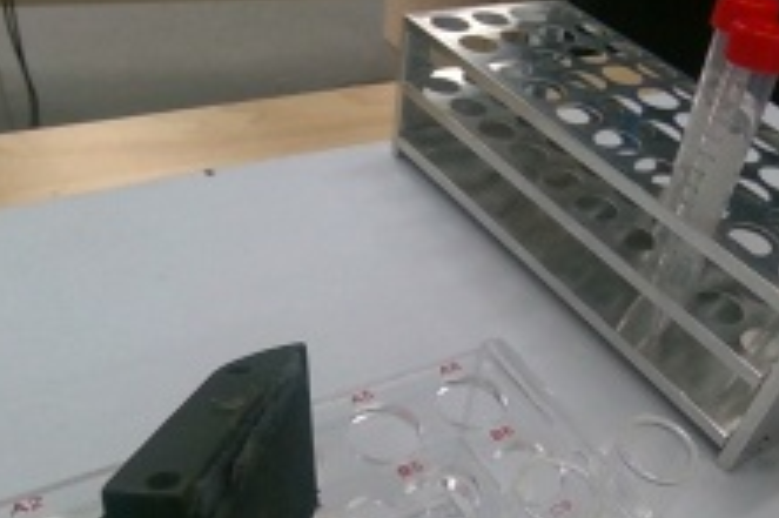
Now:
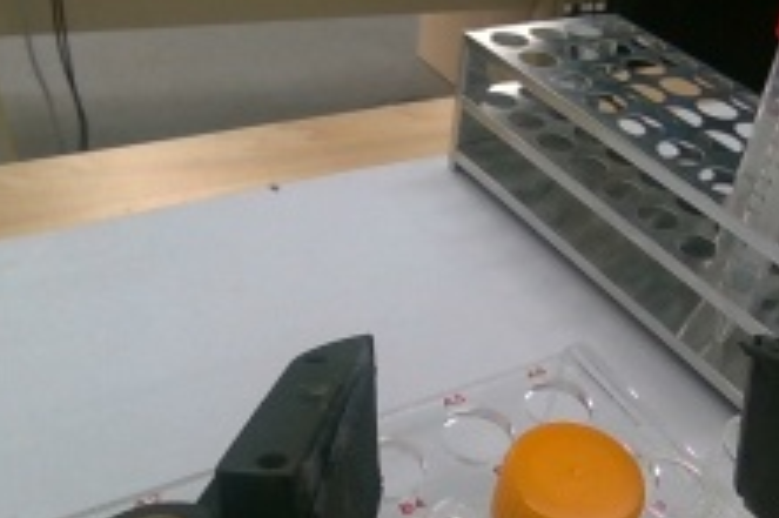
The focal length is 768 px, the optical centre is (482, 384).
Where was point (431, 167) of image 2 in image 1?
[374, 153]
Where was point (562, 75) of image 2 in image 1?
[503, 62]
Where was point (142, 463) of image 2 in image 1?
[54, 458]
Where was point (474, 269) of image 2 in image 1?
[412, 259]
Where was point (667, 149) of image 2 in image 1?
[609, 139]
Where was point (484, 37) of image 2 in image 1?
[425, 21]
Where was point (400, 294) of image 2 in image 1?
[334, 283]
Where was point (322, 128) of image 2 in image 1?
[265, 111]
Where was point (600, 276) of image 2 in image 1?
[540, 267]
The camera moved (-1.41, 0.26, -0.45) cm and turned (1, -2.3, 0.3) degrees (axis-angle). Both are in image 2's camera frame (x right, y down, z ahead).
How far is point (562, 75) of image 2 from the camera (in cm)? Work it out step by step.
In image 1: (503, 62)
Lens distortion: small
With the camera's turn undone = (503, 62) rotated by (-1, 2.3, -0.3) degrees = (532, 77)
Shift in x = 532 − 562 = -30 px
Pixels from centre = 532 − 482 = 50 px
Depth = (focal length × move right − pixels from centre × move ahead) / shift = (768 × (-1.41) − 50 × (-0.45)) / (-30) = (-1082.88 − (-22.5)) / (-30) = -1060.38 / (-30) = 35.3 cm
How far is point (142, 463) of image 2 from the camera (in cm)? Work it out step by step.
In image 1: (54, 458)
Lens distortion: small
With the camera's turn undone = (54, 458) rotated by (-1, 2.3, -0.3) degrees = (93, 472)
Shift in x = 93 − 142 = -49 px
Pixels from centre = 93 − 482 = -389 px
Depth = (focal length × move right − pixels from centre × move ahead) / shift = (768 × (-1.41) − (-389) × (-0.45)) / (-49) = (-1082.88 − 175.05) / (-49) = -1257.93 / (-49) = 25.7 cm
